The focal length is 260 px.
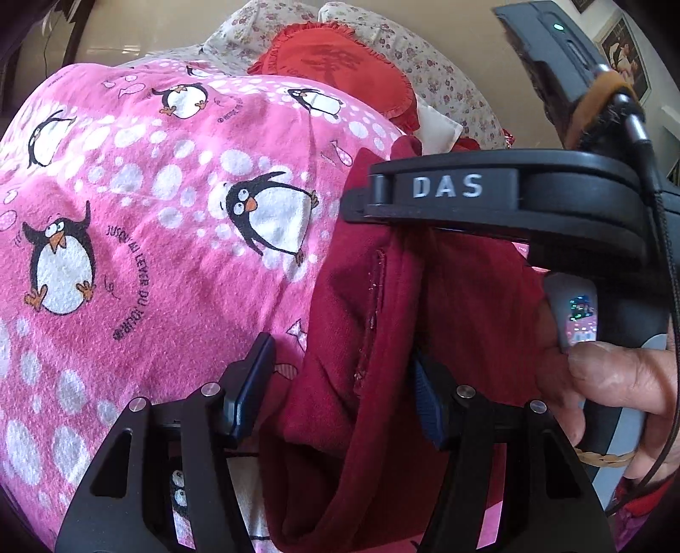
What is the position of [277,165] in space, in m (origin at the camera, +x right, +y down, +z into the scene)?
(-0.034, -0.066, 0.141)

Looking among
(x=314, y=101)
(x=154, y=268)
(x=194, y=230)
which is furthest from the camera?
(x=314, y=101)

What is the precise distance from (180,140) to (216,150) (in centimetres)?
2.4

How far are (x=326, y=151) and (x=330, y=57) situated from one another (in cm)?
49.9

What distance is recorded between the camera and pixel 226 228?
0.12 metres

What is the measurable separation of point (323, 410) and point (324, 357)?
0.072 ft

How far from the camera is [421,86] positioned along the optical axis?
0.63 metres

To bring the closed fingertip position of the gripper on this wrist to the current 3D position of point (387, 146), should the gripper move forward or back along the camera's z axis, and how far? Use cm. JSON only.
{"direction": "forward", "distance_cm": 8.3}

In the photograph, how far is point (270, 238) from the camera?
135mm

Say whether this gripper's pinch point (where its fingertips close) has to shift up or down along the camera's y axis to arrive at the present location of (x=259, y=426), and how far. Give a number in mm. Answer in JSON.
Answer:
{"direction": "down", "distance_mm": 25}

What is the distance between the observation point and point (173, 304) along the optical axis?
3.63 inches

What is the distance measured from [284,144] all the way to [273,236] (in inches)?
2.49

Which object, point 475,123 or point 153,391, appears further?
point 475,123

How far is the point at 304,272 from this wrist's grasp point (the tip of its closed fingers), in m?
0.04

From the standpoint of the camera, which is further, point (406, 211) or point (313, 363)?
point (313, 363)

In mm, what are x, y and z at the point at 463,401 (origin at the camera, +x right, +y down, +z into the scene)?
(39, 38, 67)

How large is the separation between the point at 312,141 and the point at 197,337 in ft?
0.47

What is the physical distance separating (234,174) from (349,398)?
0.409 ft

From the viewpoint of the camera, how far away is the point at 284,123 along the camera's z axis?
0.523 feet

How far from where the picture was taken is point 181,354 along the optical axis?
8.5 cm

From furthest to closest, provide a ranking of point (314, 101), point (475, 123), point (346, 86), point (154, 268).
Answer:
point (475, 123) → point (346, 86) → point (314, 101) → point (154, 268)

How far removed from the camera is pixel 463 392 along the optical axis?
71mm

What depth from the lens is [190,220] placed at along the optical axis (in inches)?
4.46

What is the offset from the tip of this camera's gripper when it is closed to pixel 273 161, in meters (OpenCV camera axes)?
(-0.037, -0.104, 0.010)

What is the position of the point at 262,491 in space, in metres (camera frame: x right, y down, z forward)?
(-0.030, 0.088, 0.078)

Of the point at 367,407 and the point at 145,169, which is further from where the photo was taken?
the point at 145,169

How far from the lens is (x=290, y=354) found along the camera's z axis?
0.389 ft
